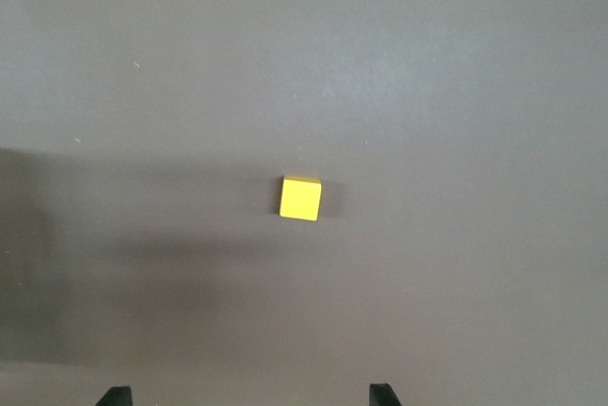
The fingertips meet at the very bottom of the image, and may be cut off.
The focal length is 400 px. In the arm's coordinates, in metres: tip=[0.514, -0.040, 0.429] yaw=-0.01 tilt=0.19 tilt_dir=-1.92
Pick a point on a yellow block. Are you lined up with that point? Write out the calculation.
Yellow block: at (301, 192)
Spot straight below the gripper: (285, 205)
Error right in the picture ≈ 0.023 m
Error up in the picture ≈ 0.018 m
Picture right, in the arm's axes = (cos(yaw), sin(yaw)) = (cos(-0.01), sin(-0.01)) = (1.000, -0.010)
Picture up, in the arm's axes = (-sin(yaw), cos(yaw)) = (0.010, 1.000)
Move = error right * picture right + error up * picture up = 0.023 * (1.000, -0.010) + 0.018 * (0.010, 1.000) = (0.023, 0.018) m
Goal = tip + move = (0.514, -0.040) + (0.023, 0.018) = (0.537, -0.022) m
Length of the move = sqrt(0.023^2 + 0.018^2) = 0.029 m
Lined up (within 0.02 m)? 0.029 >= 0.02, so no
